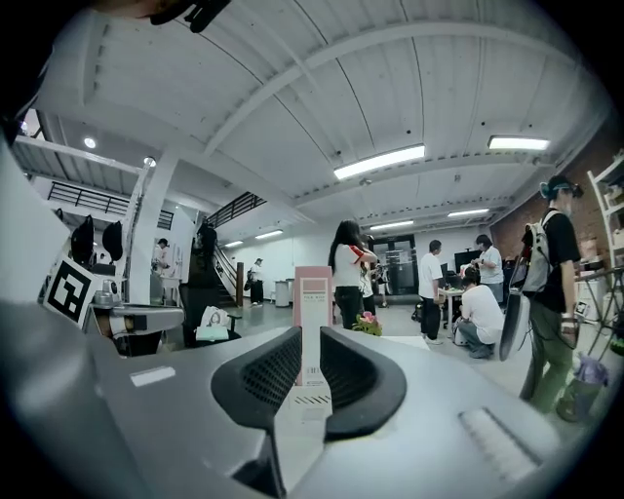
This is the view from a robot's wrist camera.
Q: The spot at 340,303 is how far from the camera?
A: 1.32 metres
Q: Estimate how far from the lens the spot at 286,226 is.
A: 4.86 metres
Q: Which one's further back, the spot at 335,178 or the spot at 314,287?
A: the spot at 335,178
